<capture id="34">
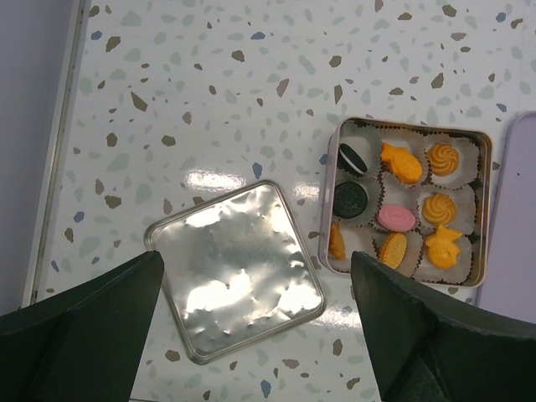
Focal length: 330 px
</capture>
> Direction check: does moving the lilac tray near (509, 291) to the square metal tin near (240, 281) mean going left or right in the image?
Left.
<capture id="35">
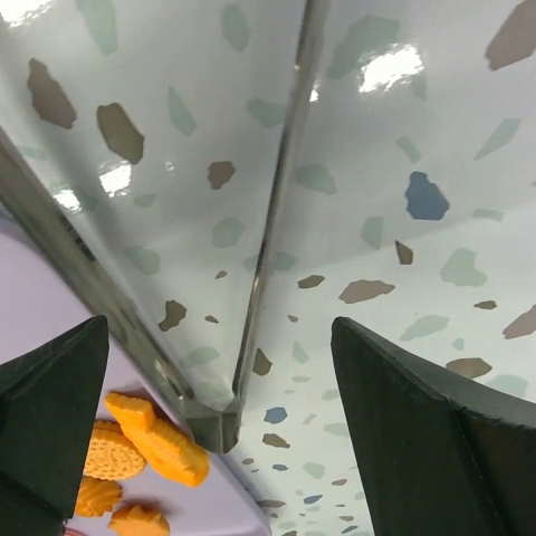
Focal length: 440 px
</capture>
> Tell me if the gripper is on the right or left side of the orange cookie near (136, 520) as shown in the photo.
Right.
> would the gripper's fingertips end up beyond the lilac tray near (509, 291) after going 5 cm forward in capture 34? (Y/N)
N.
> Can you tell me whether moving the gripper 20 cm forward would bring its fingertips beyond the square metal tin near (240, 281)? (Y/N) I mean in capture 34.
Y.
